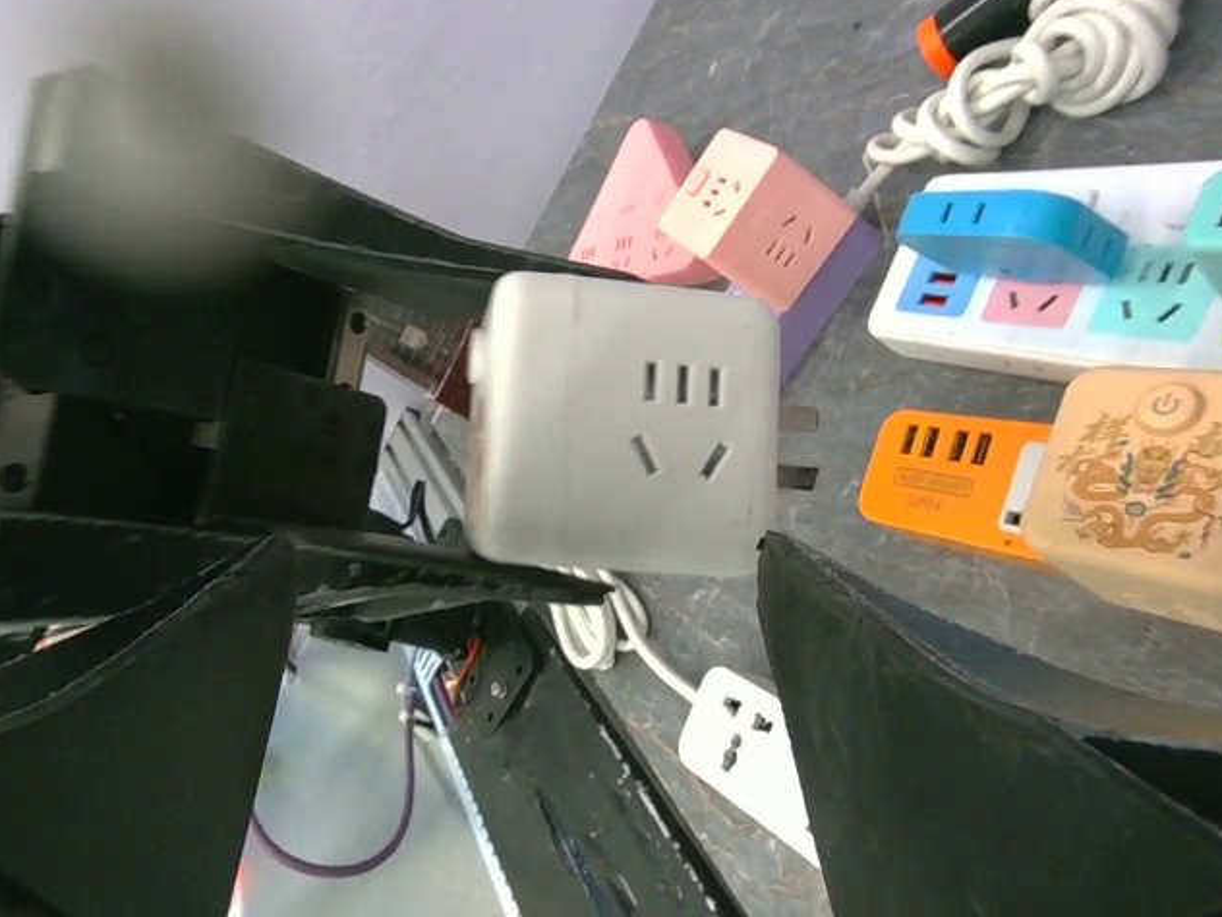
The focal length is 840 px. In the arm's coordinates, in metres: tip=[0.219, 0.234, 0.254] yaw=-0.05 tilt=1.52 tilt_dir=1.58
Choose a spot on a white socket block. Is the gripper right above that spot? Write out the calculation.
White socket block: at (619, 366)
Going straight down, the gripper lands at: (544, 558)
Gap right in the picture ≈ 0.020 m
Gap up in the picture ≈ 0.033 m
Picture right, in the arm's axes = (cos(yaw), sin(yaw)) = (cos(-0.05), sin(-0.05)) = (0.999, -0.050)
Picture up, in the arm's axes = (-sin(yaw), cos(yaw)) = (0.050, 0.999)
Move = gap right × picture right + gap up × picture up = 0.020 × (0.999, -0.050) + 0.033 × (0.050, 0.999) = (0.022, 0.032) m
Goal = tip + move = (0.219, 0.234) + (0.022, 0.032) = (0.241, 0.266) m
Distance to move = √(0.022² + 0.032²) = 0.039 m
Lined up (within 0.02 m)? 0.039 ≥ 0.02, so no
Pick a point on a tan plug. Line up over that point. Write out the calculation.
Tan plug: at (1195, 486)
Going straight down, the gripper lands at: (544, 558)
Gap right in the picture ≈ 0.070 m
Gap up in the picture ≈ 0.038 m
Picture right, in the arm's axes = (cos(yaw), sin(yaw)) = (cos(-0.05), sin(-0.05)) = (0.999, -0.050)
Picture up, in the arm's axes = (-sin(yaw), cos(yaw)) = (0.050, 0.999)
Move = gap right × picture right + gap up × picture up = 0.070 × (0.999, -0.050) + 0.038 × (0.050, 0.999) = (0.072, 0.034) m
Goal = tip + move = (0.219, 0.234) + (0.072, 0.034) = (0.291, 0.268) m
Distance to move = √(0.072² + 0.034²) = 0.080 m
Lined up before the move (within 0.02 m)? 0.080 ≥ 0.02, so no
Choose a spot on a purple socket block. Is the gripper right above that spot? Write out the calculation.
Purple socket block: at (801, 322)
Going straight down, the gripper lands at: (544, 558)
Gap right in the picture ≈ -0.059 m, after correcting for the viewing angle (in raw pixels, the point is right of the landing spot)
Gap up in the picture ≈ 0.231 m
Picture right, in the arm's axes = (cos(yaw), sin(yaw)) = (cos(-0.05), sin(-0.05)) = (0.999, -0.050)
Picture up, in the arm's axes = (-sin(yaw), cos(yaw)) = (0.050, 0.999)
Move = gap right × picture right + gap up × picture up = -0.059 × (0.999, -0.050) + 0.231 × (0.050, 0.999) = (-0.047, 0.234) m
Goal = tip + move = (0.219, 0.234) + (-0.047, 0.234) = (0.172, 0.468) m
Distance to move = √((-0.047)² + 0.234²) = 0.239 m
Lined up (within 0.02 m)? 0.239 ≥ 0.02, so no
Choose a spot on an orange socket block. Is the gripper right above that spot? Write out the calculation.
Orange socket block: at (950, 461)
Going straight down, the gripper lands at: (544, 558)
Gap right in the picture ≈ -0.007 m, after correcting for the viewing angle (in raw pixels, the point is right of the landing spot)
Gap up in the picture ≈ 0.111 m
Picture right, in the arm's axes = (cos(yaw), sin(yaw)) = (cos(-0.05), sin(-0.05)) = (0.999, -0.050)
Picture up, in the arm's axes = (-sin(yaw), cos(yaw)) = (0.050, 0.999)
Move = gap right × picture right + gap up × picture up = -0.007 × (0.999, -0.050) + 0.111 × (0.050, 0.999) = (-0.001, 0.111) m
Goal = tip + move = (0.219, 0.234) + (-0.001, 0.111) = (0.218, 0.345) m
Distance to move = √((-0.001)² + 0.111²) = 0.111 m
Lined up (within 0.02 m)? 0.111 ≥ 0.02, so no
